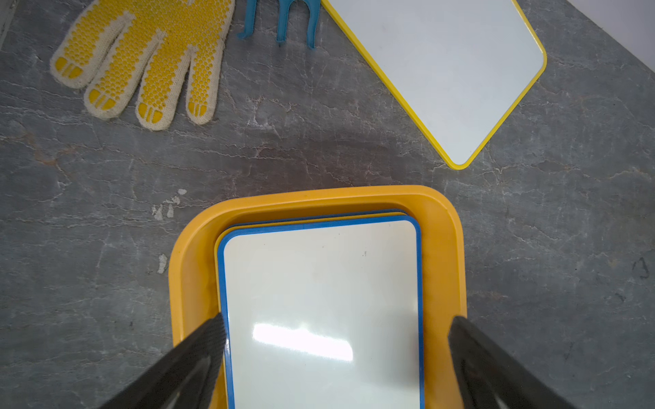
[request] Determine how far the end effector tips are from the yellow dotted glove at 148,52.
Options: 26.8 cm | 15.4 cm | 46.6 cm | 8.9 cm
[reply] 26.8 cm
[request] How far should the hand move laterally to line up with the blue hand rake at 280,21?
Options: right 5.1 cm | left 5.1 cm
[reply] left 5.1 cm
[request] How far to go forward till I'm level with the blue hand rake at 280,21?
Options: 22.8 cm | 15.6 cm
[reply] 22.8 cm
